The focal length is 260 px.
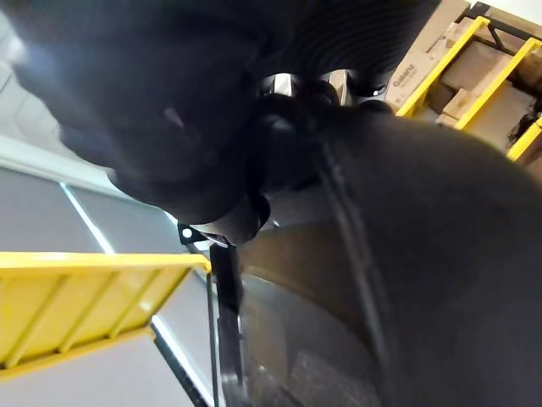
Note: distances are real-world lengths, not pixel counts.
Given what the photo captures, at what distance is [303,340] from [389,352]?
33mm

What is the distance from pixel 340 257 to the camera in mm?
64

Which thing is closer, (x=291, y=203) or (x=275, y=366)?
(x=291, y=203)

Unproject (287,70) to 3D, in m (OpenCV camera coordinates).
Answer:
(0.006, -0.039, 0.071)

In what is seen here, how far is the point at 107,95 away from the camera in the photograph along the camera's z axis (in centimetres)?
4.6

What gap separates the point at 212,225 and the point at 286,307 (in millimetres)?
38

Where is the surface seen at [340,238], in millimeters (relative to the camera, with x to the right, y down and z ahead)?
(19, 6, 63)

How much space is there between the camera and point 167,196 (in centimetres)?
7.1

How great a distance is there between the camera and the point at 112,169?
0.063 meters

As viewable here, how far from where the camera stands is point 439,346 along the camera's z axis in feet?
0.166

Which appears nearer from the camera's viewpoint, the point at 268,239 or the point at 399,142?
the point at 399,142

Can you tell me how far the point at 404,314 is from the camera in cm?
5.4

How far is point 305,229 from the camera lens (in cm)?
7.5

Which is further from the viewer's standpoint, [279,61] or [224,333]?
[224,333]

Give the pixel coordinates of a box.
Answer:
[425,47]

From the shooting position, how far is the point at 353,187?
0.197 feet
